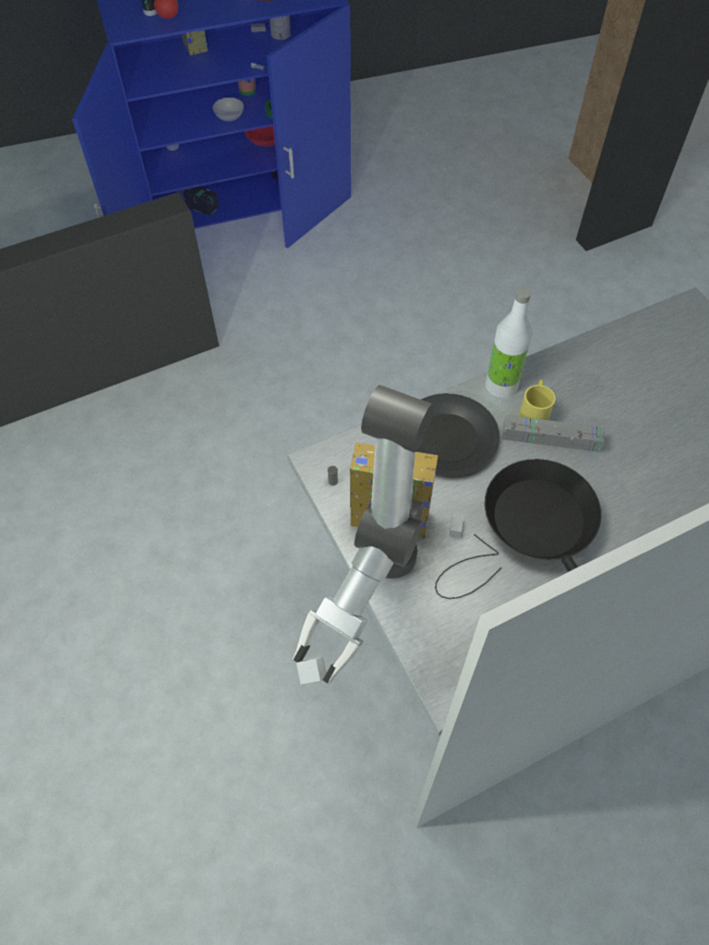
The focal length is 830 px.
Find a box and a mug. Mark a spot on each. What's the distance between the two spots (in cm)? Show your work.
Box: pixel (553, 433), depth ≈ 180.5 cm
Mug: pixel (538, 400), depth ≈ 187.5 cm
Difference across the image ≈ 7.8 cm
Depth difference = 187.5 - 180.5 = 7.0 cm
Straight-line distance = sqrt(difference across the image^2 + depth difference^2) = sqrt(7.8^2 + 7.0^2) = 10.5 cm
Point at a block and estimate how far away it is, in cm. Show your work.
Position in the image: (311, 670)
Opposite edges: (298, 673), (325, 668)
Size in the image = sqrt((325 - 298)^2 + (673 - 668)^2) = 27 px
True size ≈ 4.5 cm
Depth = focal length * true size / size in the image = 830 * 4.5 / 27 = 138.3 cm
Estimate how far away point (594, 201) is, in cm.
313.8
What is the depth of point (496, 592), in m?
1.65
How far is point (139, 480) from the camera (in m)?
2.74
